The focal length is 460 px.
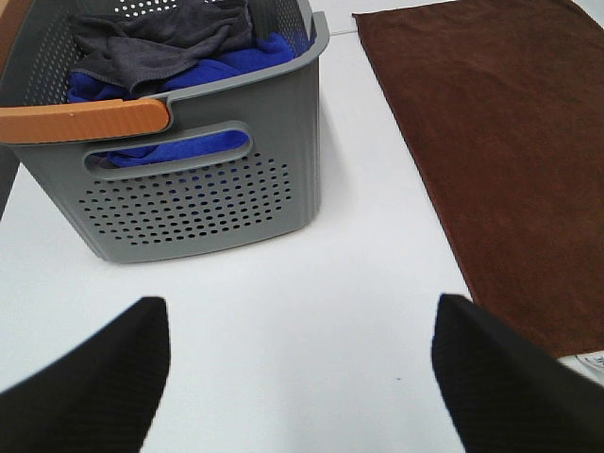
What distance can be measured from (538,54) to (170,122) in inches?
21.15

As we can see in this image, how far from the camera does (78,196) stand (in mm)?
371

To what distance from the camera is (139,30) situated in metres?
0.576

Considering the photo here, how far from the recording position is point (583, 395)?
0.241 ft

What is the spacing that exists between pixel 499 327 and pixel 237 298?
341 mm

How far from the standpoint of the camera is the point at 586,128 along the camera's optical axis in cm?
53.0

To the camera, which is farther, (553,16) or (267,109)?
(553,16)

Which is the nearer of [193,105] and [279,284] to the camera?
[193,105]

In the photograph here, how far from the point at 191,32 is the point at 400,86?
10.76 inches

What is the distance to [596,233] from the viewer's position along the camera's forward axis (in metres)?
0.436

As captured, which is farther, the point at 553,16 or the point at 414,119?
the point at 553,16

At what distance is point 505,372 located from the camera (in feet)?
0.279

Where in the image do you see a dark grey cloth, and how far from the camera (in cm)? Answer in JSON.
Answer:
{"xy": [159, 39], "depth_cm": 57.8}

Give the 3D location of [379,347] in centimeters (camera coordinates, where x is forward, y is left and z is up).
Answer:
(38.1, -6.5, -11.6)

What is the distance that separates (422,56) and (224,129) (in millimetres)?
416

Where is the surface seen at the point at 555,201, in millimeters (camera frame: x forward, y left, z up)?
(464, -252, 4)

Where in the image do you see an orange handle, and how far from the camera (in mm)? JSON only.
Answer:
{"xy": [84, 122], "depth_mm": 309}

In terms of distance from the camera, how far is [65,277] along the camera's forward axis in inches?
17.70

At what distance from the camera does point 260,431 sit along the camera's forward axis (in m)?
0.346
